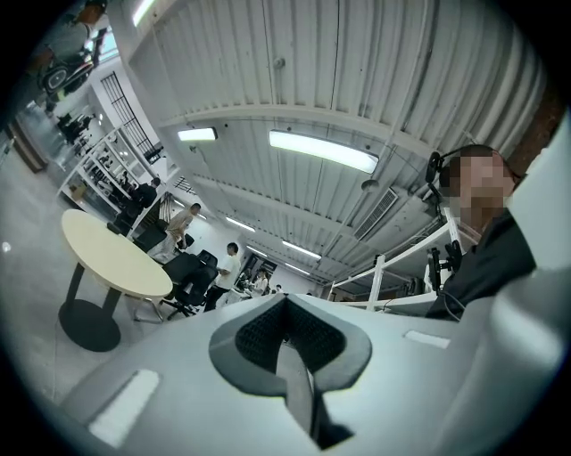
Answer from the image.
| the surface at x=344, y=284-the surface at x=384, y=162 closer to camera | surface at x=384, y=162 |
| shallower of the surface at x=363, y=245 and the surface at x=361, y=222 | surface at x=361, y=222 |
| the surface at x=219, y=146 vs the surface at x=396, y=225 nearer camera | surface at x=396, y=225 |
